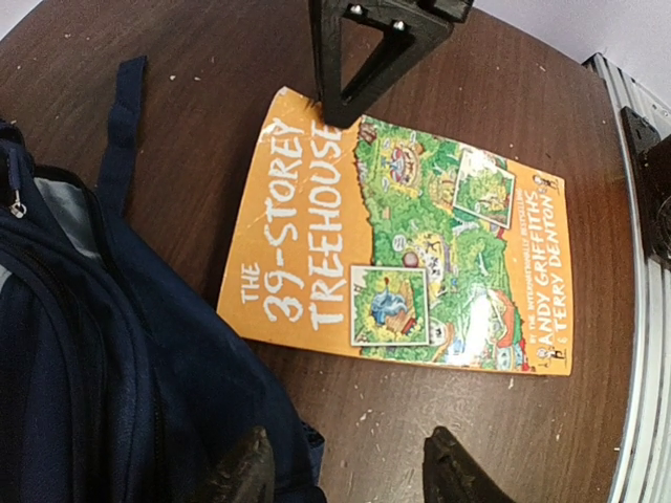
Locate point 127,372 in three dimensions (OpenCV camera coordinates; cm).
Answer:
(-6.6, 3.3, 9.0)

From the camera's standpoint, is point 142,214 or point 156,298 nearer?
point 156,298

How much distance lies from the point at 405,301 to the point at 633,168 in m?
0.31

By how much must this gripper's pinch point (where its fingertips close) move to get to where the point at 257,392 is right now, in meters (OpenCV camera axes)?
(-0.037, 0.000, 0.042)

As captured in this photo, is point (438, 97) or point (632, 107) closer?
point (438, 97)

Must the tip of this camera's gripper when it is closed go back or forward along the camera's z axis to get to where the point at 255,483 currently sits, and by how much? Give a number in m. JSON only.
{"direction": "back", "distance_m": 0.018}

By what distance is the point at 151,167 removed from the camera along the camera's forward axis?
0.20 metres

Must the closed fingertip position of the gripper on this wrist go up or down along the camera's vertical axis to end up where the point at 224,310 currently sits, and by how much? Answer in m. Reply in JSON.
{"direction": "up", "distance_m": 0.031}

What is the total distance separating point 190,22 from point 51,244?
9.59 inches

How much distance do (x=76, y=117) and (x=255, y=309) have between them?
0.694ft

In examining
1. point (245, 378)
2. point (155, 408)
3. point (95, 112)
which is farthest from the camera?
point (95, 112)

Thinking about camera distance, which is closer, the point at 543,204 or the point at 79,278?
the point at 79,278

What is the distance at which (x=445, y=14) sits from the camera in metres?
0.13

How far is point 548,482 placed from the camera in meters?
0.17

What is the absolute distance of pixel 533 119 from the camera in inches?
10.37

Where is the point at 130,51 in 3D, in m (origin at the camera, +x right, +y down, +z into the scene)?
(-0.181, -0.178, 0.224)

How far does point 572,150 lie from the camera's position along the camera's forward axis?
0.26m

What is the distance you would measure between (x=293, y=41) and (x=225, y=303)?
0.721ft

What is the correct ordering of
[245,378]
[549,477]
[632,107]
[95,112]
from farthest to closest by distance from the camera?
[632,107]
[95,112]
[549,477]
[245,378]

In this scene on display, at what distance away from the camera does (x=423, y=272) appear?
0.17 meters

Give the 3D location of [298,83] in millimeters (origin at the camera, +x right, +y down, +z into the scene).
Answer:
(-33, -130, 232)

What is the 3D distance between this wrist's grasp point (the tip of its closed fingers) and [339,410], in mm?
80

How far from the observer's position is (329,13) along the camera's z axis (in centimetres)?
12.8

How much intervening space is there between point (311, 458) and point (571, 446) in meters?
0.18

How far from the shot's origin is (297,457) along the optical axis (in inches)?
5.01

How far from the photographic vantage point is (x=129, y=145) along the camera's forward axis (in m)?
0.19

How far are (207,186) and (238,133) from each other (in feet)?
0.14
